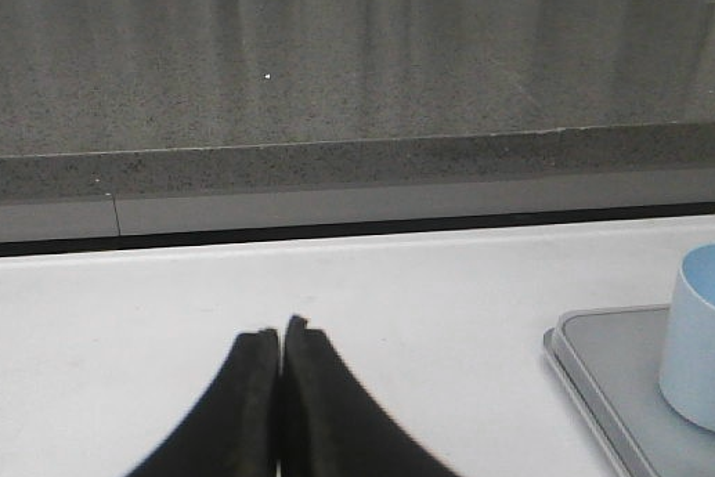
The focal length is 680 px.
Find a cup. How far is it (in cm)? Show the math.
Pixel: (696, 357)
Edges: (690, 250), (690, 422)
Apparent size = 422 - 250 = 172 px
Physical size ≈ 9.4 cm
Depth = focal length * physical size / apparent size = 680 * 9.4 / 172 = 37.2 cm
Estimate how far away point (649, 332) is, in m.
0.438
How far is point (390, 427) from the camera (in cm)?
8.5
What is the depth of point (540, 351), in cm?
47.9
